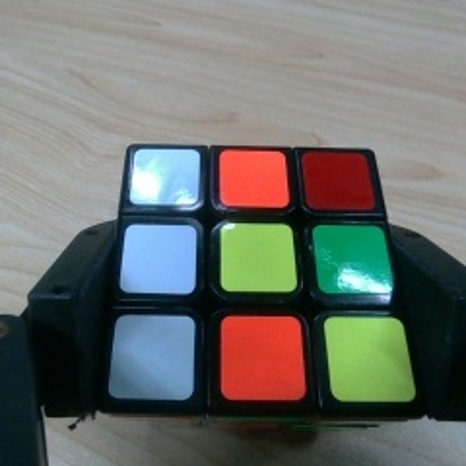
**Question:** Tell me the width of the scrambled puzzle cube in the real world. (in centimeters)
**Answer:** 5.8 cm

